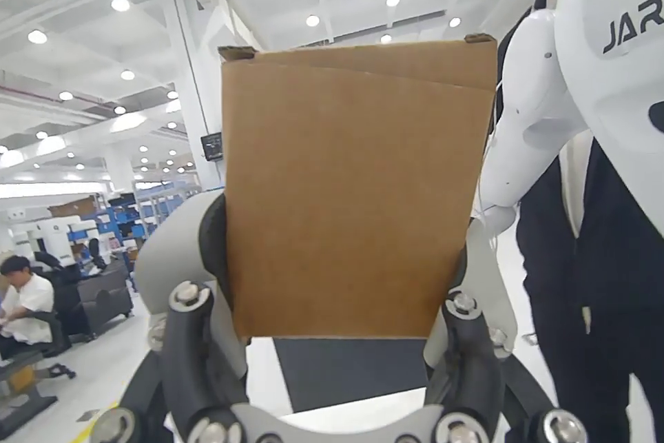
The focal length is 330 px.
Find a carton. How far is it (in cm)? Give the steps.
Pixel: (355, 184)
Edges: (358, 46), (365, 337)
Apparent size = √((365 − 358)² + (337 − 46)²) = 291 px
Real size ≈ 9.0 cm
Distance = focal length × real size / apparent size = 330 × 9.0 / 291 = 10.2 cm
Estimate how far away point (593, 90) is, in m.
0.197
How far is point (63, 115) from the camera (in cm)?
567.3
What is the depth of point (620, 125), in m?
0.193
